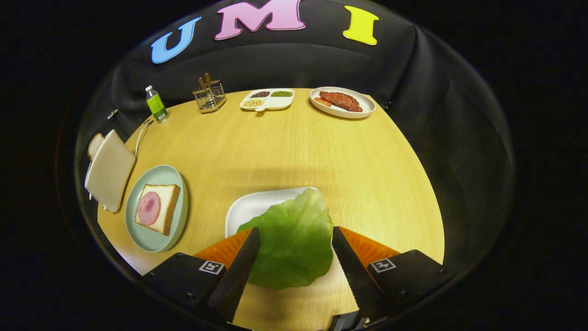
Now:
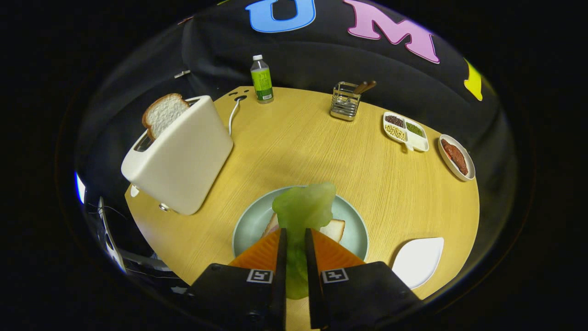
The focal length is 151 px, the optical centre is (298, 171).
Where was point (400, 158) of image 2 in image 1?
[251, 122]
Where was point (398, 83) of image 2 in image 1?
[264, 61]
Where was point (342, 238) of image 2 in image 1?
[178, 199]
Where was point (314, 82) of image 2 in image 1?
hidden
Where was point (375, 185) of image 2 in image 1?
[214, 152]
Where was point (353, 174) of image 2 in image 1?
[198, 149]
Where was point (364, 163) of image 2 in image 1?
[210, 139]
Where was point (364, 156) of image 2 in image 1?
[213, 133]
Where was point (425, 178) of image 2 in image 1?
[281, 130]
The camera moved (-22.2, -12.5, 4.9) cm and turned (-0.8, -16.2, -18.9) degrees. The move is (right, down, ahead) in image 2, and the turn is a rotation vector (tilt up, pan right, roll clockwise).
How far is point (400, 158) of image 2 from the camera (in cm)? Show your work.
In image 1: (251, 122)
Lens distortion: too large to triangulate
Estimated depth ≈ 31.6 cm
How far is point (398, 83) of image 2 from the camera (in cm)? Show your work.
In image 1: (264, 61)
Lens distortion: too large to triangulate
Estimated depth ≈ 37.1 cm
